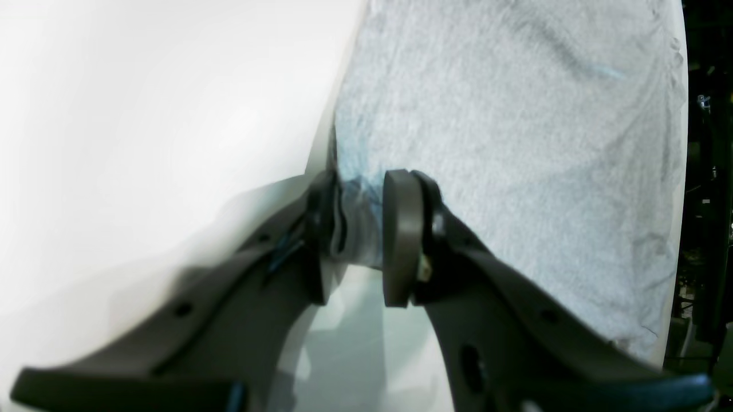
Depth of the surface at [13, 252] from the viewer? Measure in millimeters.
Around 75 millimeters.
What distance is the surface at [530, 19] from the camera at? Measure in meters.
Close to 0.185 meters.
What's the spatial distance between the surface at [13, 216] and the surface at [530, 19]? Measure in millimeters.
roughly 243 millimeters
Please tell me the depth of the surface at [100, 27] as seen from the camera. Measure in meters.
Around 0.083 meters.
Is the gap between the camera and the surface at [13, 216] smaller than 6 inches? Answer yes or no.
Yes.
